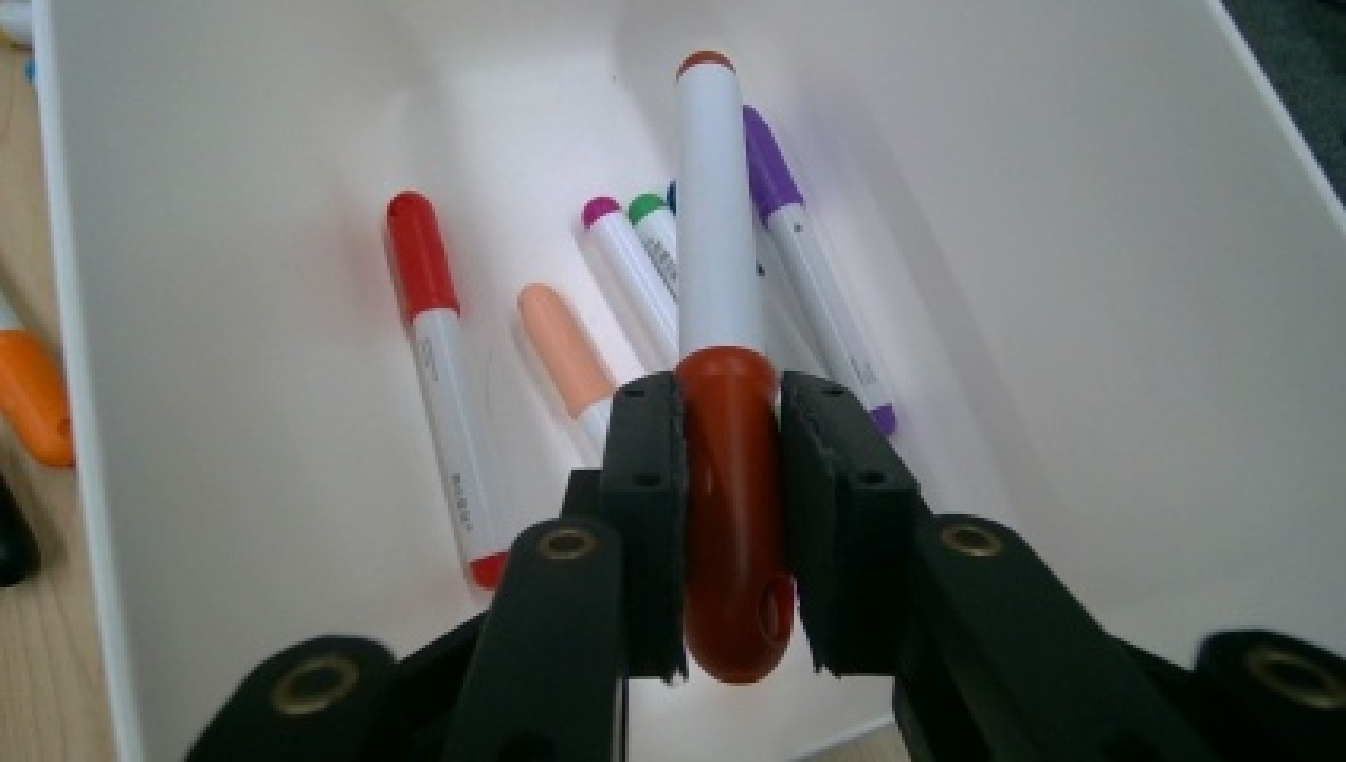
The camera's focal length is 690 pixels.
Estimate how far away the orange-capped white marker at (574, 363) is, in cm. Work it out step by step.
Physical size ≈ 1.7 cm
Opposite edges: (549, 377), (594, 353)
Size in pixels = sqrt((594 - 549)^2 + (377 - 353)^2) = 51 px
Distance = focal length * physical size / size in pixels = 690 * 1.7 / 51 = 23.0 cm
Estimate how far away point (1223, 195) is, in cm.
12.6
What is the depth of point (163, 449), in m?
0.092
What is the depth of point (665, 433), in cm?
8.7
